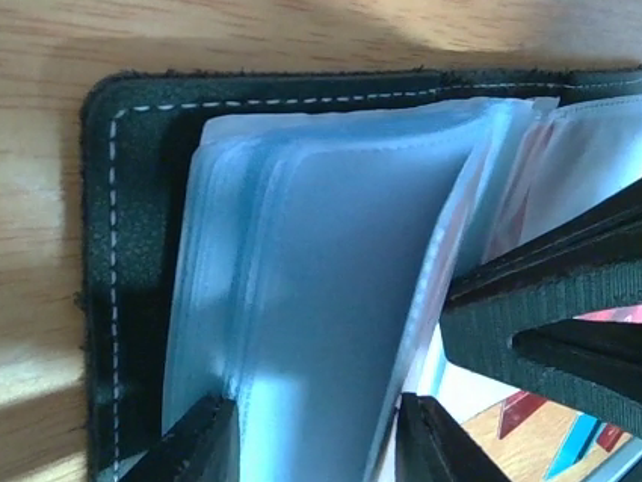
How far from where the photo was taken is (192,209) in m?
0.074

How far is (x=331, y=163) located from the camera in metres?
0.078

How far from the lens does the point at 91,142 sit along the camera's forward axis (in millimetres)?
66

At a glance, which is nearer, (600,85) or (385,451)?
(385,451)

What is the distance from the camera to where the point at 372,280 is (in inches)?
3.69

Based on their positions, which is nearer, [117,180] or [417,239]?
[117,180]

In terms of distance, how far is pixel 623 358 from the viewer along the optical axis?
0.127m

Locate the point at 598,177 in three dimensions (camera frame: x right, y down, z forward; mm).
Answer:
(68, -16, 144)

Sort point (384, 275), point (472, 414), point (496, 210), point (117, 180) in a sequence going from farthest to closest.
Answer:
1. point (472, 414)
2. point (496, 210)
3. point (384, 275)
4. point (117, 180)

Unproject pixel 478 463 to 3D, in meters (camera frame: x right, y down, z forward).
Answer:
(0.019, 0.026, 0.071)

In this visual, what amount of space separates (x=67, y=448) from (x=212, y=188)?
0.158 feet

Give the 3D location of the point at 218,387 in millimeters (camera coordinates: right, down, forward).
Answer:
(-15, 22, 89)

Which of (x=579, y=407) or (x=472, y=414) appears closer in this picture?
(x=579, y=407)

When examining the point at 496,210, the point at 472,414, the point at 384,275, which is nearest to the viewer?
the point at 384,275

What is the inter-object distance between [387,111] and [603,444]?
32.4cm

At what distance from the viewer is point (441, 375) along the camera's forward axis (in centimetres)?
15.3

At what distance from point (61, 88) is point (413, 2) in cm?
5.6

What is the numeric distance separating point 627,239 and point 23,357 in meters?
0.098

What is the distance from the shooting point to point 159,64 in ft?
0.233

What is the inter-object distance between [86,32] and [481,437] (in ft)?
0.608

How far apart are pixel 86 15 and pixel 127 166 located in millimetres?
17

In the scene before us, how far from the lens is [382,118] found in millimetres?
88

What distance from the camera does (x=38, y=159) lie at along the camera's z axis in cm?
6.7
